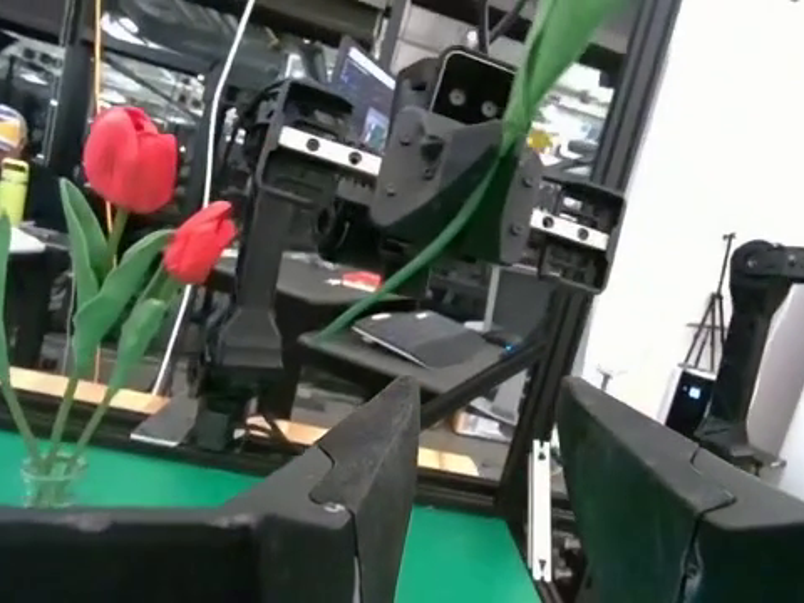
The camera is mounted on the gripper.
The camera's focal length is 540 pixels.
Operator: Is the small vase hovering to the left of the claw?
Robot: yes
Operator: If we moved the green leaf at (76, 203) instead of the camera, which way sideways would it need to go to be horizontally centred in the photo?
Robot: right
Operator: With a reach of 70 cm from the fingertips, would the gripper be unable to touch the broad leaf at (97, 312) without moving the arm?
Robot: no
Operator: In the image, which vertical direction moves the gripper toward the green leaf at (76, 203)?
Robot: up
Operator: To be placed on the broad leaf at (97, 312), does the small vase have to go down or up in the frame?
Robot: up
